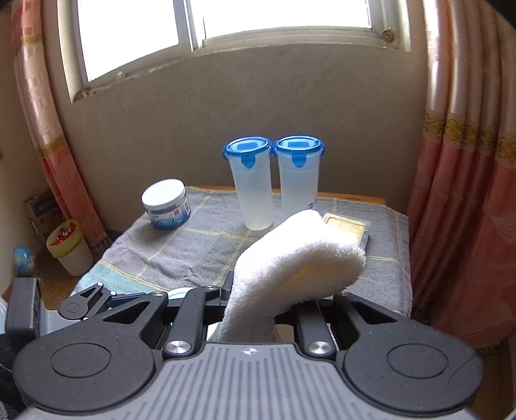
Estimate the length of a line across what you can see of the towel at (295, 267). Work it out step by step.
True size ≈ 5.2 cm
Edge pixels: (223, 317), (343, 235)
Size in pixels = √((343 − 223)² + (317 − 235)²) = 145 px
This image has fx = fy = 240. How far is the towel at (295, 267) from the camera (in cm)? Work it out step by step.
Depth = focal length × true size / size in pixels = 240 × 5.2 / 145 = 8.6 cm
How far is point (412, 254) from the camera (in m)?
0.613
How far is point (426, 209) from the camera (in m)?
0.524
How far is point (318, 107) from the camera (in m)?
0.618
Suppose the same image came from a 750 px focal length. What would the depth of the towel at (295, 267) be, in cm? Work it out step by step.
Depth = focal length × true size / size in pixels = 750 × 5.2 / 145 = 26.9 cm
